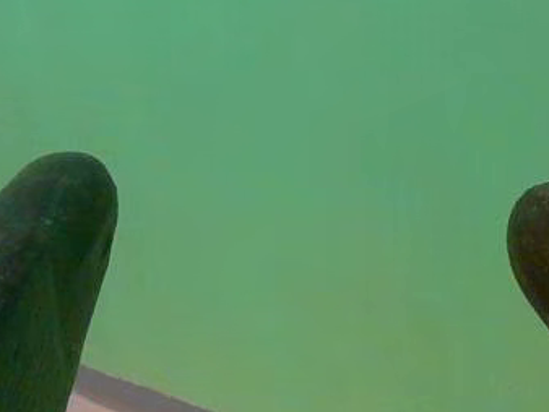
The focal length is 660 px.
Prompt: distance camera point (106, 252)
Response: Looks like 9.5 centimetres.

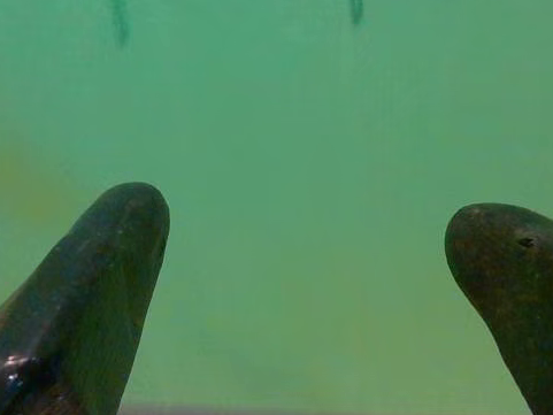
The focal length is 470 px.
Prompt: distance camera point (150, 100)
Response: Looks like 22.6 centimetres.

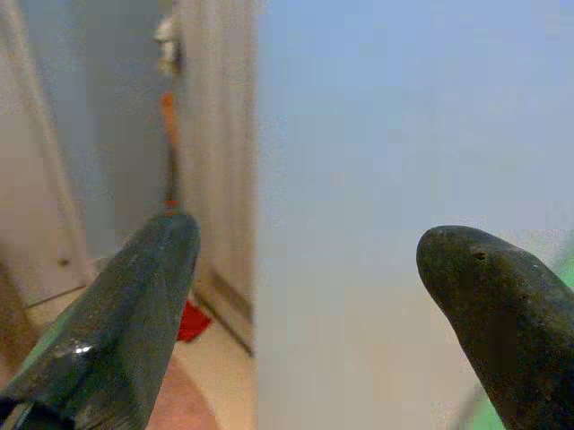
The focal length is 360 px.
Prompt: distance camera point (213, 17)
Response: Looks like 64.3 centimetres.

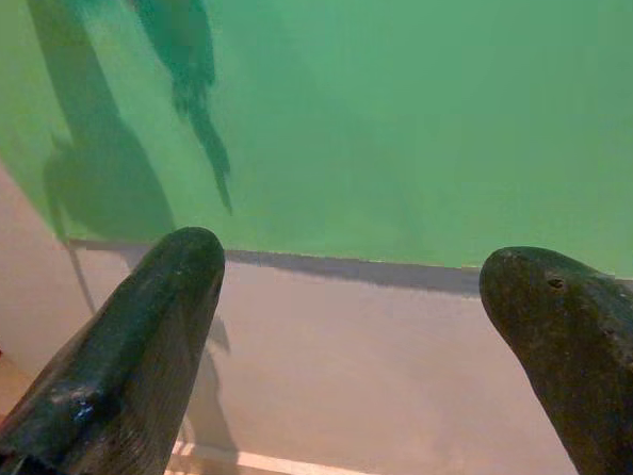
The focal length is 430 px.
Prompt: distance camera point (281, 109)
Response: Looks like 25.0 centimetres.

